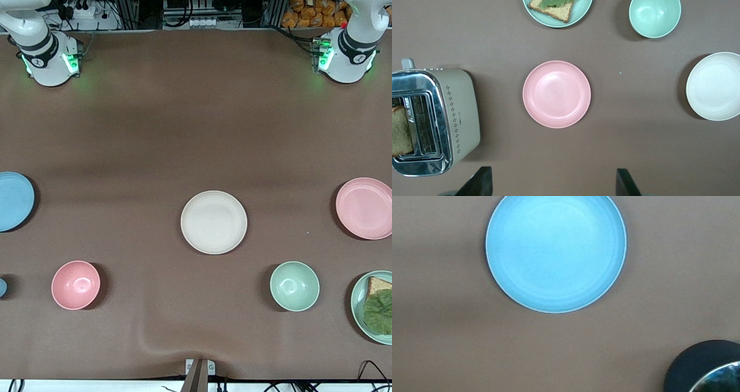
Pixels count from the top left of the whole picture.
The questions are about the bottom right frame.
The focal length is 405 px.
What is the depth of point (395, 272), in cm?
60.3
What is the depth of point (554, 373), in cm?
62.9
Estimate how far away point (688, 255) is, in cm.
58.9
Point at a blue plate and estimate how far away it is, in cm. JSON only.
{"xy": [554, 243], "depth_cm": 58.6}
